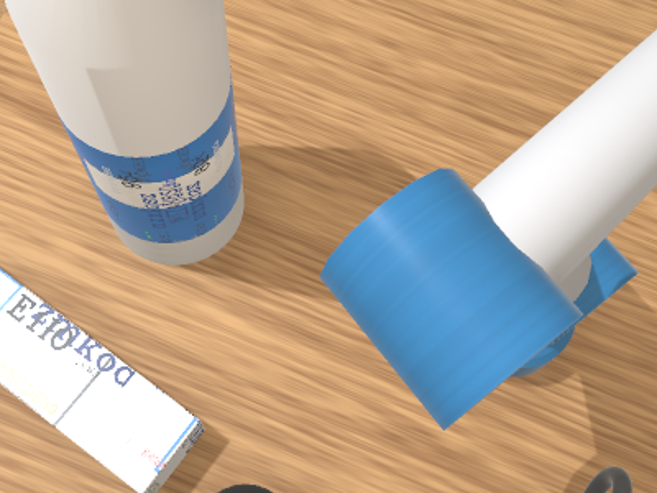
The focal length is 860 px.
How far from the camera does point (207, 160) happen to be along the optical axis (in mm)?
445

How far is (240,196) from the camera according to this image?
544 mm

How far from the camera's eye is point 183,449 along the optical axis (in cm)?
49.6

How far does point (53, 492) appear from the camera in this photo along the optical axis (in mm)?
505

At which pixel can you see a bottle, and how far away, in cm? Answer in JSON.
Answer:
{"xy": [130, 48], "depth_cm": 33.6}

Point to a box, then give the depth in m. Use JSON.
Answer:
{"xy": [46, 362], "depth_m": 0.495}

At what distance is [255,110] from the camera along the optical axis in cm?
60.0

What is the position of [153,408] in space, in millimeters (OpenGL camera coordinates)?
(-99, -91, -489)

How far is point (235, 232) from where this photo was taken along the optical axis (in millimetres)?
567

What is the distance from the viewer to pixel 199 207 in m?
0.486

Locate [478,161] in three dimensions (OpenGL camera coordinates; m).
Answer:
(0.104, 0.059, -0.594)

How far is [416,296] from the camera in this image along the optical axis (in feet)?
0.829
